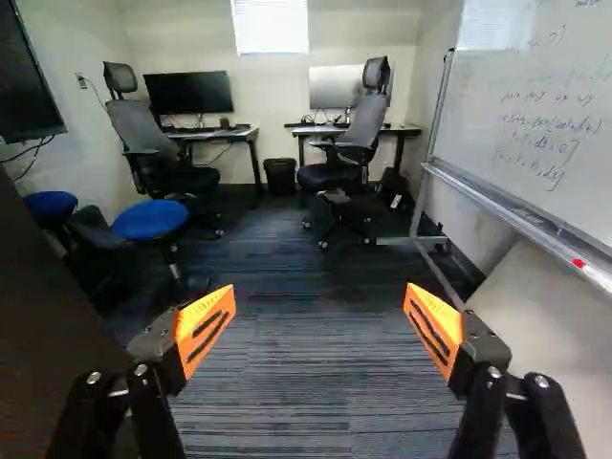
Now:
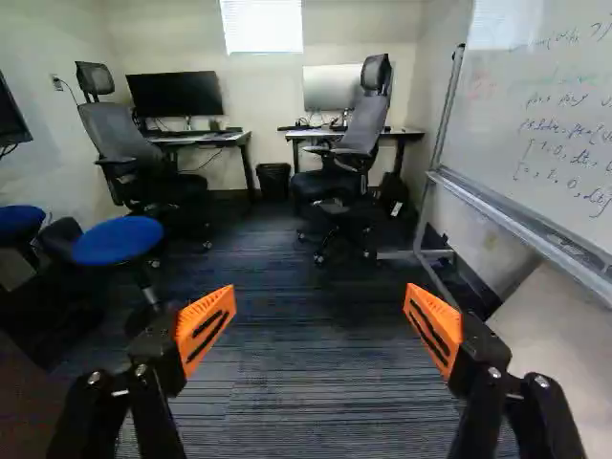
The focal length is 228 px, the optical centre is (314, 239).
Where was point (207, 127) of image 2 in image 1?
[218, 124]
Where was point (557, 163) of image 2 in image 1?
[524, 149]
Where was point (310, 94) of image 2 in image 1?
[315, 93]
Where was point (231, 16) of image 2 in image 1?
[242, 20]
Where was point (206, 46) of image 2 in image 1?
[217, 47]
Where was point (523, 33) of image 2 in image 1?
[502, 39]
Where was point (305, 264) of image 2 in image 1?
[311, 249]
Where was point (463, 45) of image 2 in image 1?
[452, 49]
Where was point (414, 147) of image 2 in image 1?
[412, 143]
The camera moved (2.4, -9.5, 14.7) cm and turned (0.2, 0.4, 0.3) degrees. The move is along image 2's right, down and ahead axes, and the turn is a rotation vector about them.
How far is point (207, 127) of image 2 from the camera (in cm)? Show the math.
Same point in image 1: (218, 124)
Lens distortion: small
With the camera's turn undone = (218, 124) rotated by (-0.2, -0.4, -0.3) degrees = (216, 125)
Disparity in x = 216 - 207 = 9 px, too small to triangulate
Estimated depth: about 246.8 cm
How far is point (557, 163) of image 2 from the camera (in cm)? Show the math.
Same point in image 1: (524, 149)
Lens distortion: too large to triangulate
Estimated depth: about 62.6 cm
